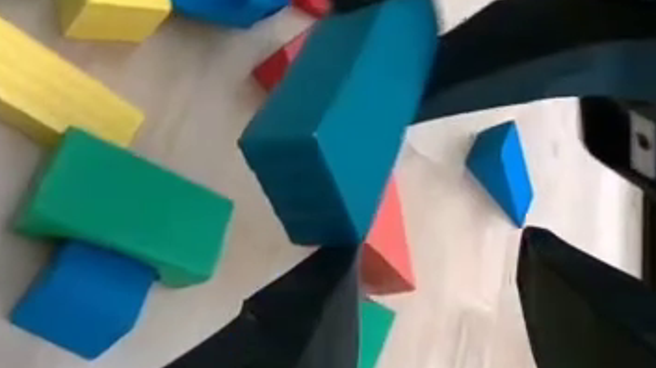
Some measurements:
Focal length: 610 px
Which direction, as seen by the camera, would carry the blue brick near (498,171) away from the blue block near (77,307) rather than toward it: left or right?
right
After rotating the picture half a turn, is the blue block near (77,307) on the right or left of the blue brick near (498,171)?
right
